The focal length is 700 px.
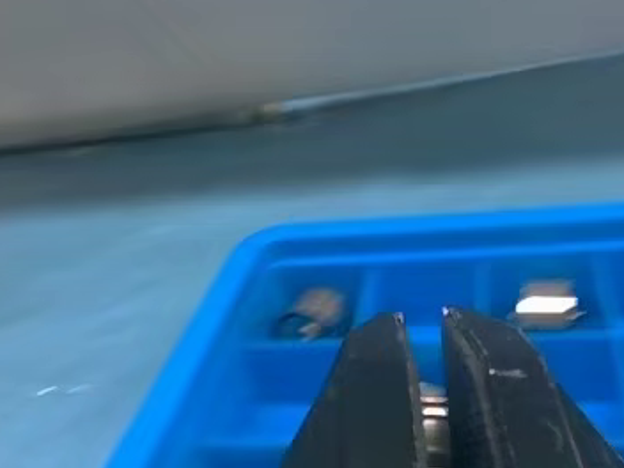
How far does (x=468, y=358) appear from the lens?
80mm

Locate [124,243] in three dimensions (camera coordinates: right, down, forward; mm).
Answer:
(-127, 7, 489)

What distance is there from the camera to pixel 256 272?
31.6 cm

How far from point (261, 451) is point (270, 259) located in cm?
11.0

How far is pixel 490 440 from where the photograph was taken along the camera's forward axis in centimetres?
6.8

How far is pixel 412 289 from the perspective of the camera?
12.30 inches

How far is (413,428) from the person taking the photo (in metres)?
0.07

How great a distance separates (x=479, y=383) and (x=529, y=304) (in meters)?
0.22

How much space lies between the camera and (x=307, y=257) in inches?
13.07

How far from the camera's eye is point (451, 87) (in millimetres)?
634

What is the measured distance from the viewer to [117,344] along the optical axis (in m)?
0.38

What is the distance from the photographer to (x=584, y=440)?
0.07 m

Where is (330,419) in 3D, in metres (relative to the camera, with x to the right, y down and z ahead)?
(0.002, 0.019, 0.072)

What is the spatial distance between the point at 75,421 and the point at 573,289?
0.23 metres

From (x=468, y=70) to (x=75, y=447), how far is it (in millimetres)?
464

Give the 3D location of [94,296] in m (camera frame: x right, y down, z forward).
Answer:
(-0.131, 0.039, 0.432)
